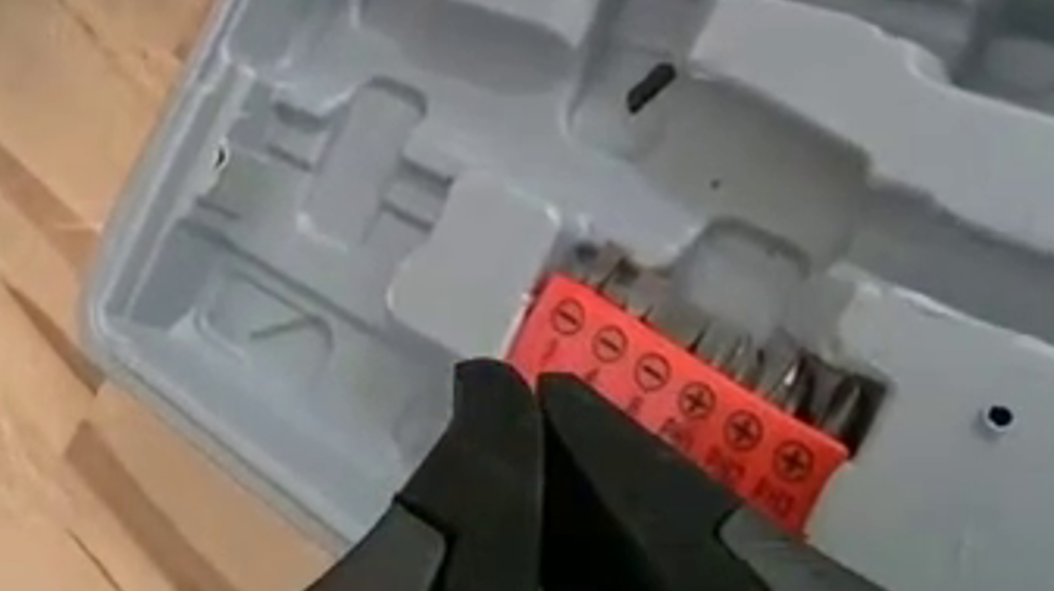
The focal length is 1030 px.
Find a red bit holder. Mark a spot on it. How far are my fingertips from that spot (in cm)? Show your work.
Where the fingertips would meet: pixel (545, 425), depth ≈ 10.9 cm
Red bit holder: pixel (680, 404), depth ≈ 14.1 cm
Ahead = object depth − fingertip depth = 14.1 − 10.9 = 3.2 cm
Right of the fingertips ≈ 2.2 cm
Down from the fingertips ≈ 0.3 cm
Distance = √(ahead² + right² + down²) = √(3.2² + 2.2² + 0.3²) = 3.9 cm
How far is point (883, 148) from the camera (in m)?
0.134
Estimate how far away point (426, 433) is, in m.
0.169
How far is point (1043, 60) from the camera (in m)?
0.138
